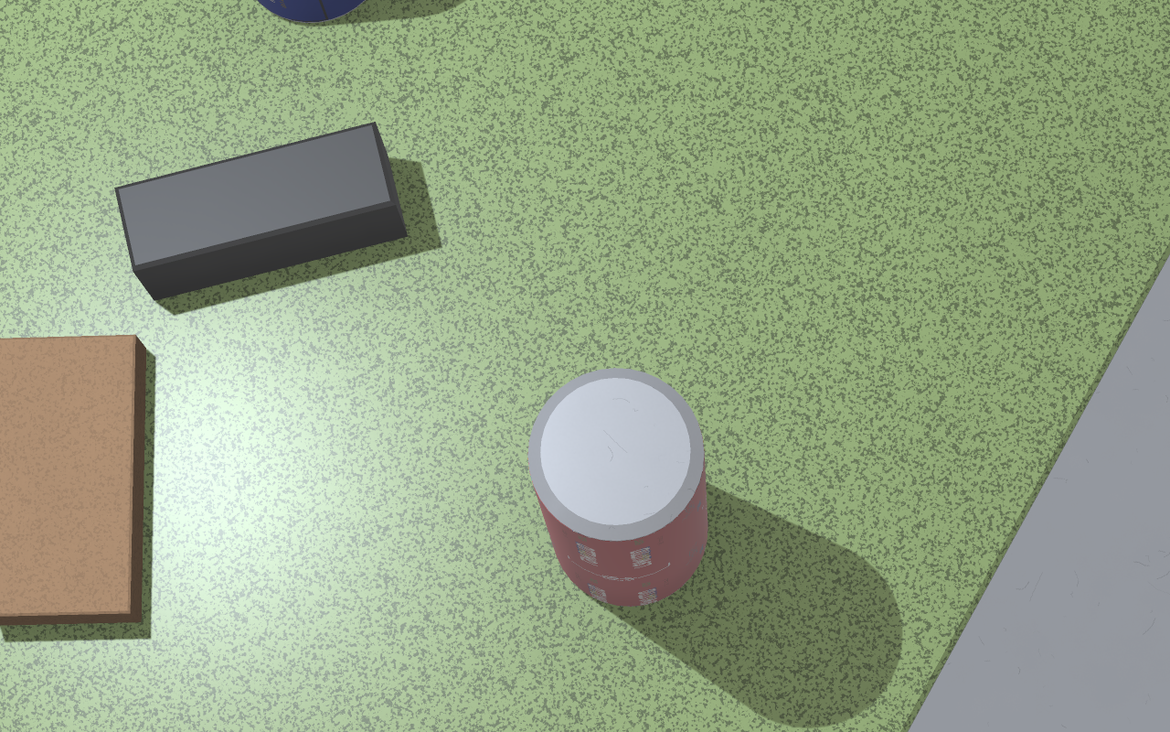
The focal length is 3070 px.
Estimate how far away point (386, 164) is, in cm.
104.1
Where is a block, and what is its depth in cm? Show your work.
Position in the image: (260, 211)
Endpoints: (127, 246), (393, 178)
Apparent size = sqrt((393 - 127)**2 + (246 - 178)**2) = 275 px
Actual size ~ 9.3 cm
Depth = focal length * actual size / apparent size = 3070 * 9.3 / 275 = 103.8 cm
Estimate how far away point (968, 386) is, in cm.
105.3
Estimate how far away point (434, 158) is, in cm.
108.2
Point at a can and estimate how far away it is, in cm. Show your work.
Position in the image: (622, 485)
Endpoints: (541, 510), (703, 463)
Apparent size = sqrt((703 - 541)**2 + (510 - 463)**2) = 169 px
Actual size ~ 5.1 cm
Depth = focal length * actual size / apparent size = 3070 * 5.1 / 169 = 92.6 cm
